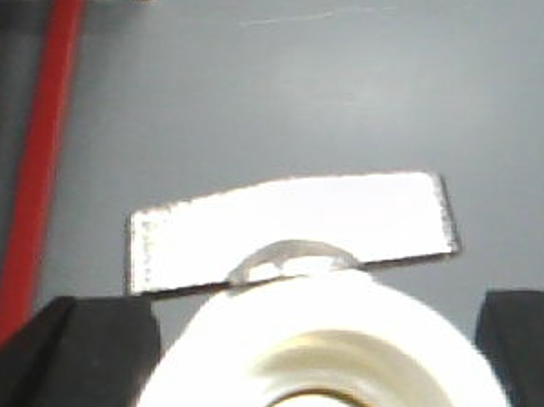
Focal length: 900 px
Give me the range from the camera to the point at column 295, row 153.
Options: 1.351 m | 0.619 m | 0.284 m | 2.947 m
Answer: 1.351 m
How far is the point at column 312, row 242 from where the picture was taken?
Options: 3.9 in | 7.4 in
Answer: 7.4 in
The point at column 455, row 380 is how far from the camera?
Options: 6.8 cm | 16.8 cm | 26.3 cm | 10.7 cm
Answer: 10.7 cm
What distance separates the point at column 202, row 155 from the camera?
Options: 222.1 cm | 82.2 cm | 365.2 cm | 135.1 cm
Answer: 135.1 cm
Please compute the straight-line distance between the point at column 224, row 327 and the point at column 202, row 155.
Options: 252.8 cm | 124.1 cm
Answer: 124.1 cm
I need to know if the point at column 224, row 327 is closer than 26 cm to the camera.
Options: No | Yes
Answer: Yes
